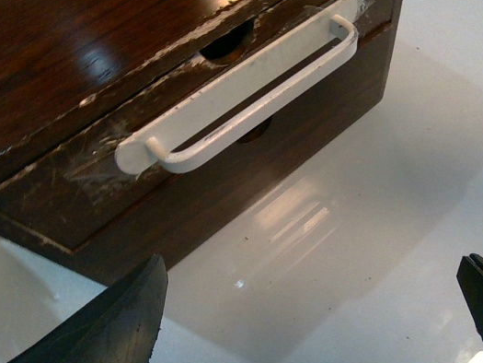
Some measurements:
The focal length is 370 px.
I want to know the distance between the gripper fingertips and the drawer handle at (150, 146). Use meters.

Straight-line range from the fingertips to the drawer handle: 0.147m.

